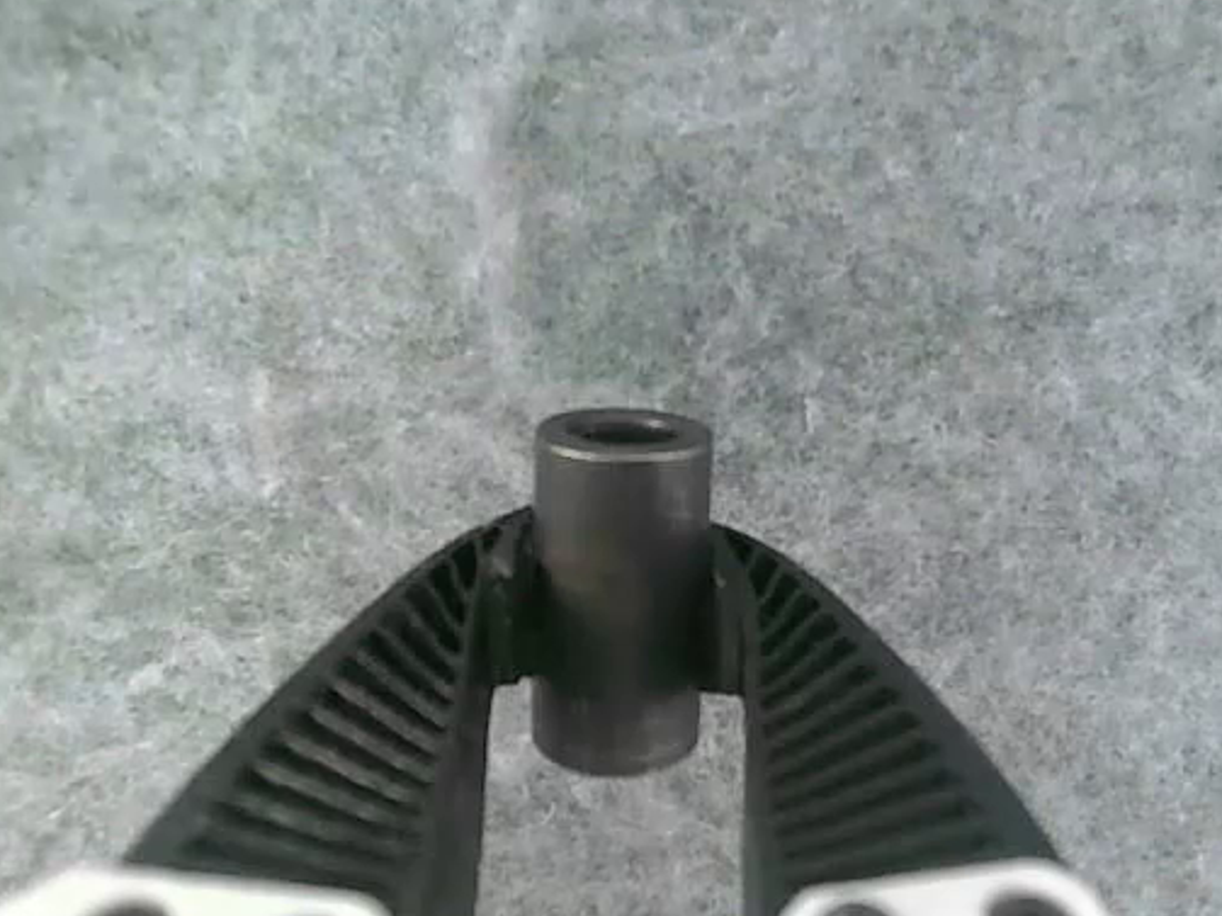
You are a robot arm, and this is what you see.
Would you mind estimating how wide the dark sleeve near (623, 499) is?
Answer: 19 mm
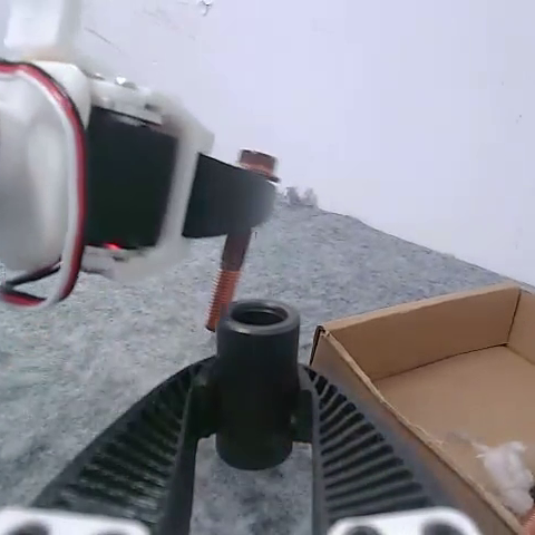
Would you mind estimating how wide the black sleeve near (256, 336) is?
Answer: 20 mm
